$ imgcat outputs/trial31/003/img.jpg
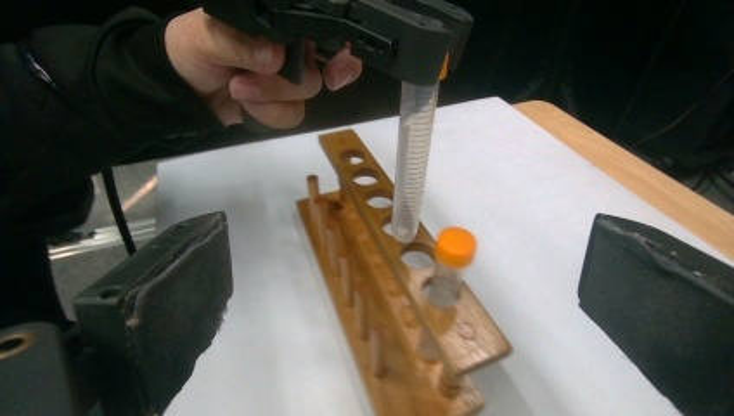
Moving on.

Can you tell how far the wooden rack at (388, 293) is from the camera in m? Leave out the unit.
0.300
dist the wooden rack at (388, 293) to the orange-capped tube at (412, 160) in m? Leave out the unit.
0.140
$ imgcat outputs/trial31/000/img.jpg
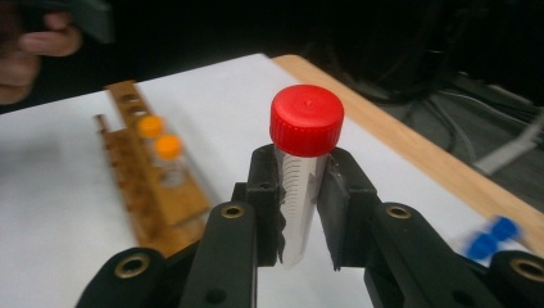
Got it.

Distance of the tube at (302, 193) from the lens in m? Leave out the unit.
0.082
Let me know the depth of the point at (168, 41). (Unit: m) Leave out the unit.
1.072
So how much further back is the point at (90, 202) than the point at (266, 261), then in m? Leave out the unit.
0.247
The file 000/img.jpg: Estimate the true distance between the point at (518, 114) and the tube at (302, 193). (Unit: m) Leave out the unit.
2.069
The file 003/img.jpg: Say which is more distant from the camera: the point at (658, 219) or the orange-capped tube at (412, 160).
point at (658, 219)
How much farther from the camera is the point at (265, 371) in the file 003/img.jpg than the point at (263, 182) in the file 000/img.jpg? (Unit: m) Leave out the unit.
0.198
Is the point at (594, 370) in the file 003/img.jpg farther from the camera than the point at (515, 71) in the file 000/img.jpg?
no
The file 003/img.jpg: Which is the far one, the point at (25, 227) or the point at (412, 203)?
point at (25, 227)
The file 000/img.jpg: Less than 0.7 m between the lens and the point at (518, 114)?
no
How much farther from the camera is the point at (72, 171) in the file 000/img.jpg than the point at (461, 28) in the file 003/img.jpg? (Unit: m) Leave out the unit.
0.205
